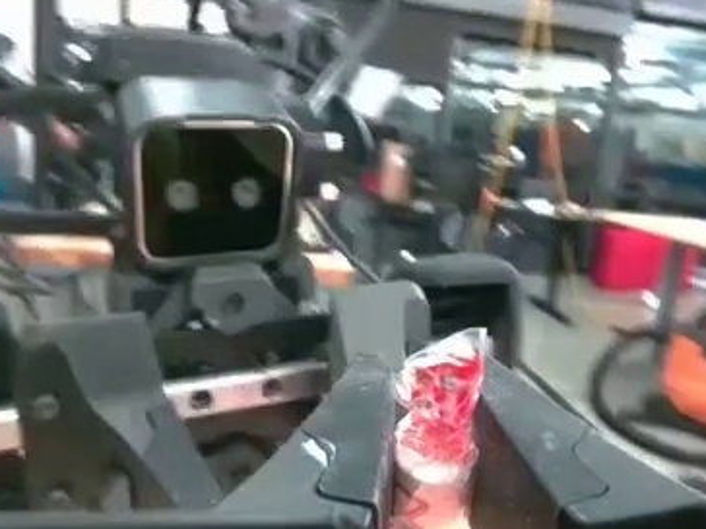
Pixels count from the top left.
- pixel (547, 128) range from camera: 4.03m.
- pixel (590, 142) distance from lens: 4.09m.
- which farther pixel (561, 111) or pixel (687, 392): Pixel (561, 111).
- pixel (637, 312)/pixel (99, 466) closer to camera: Pixel (99, 466).
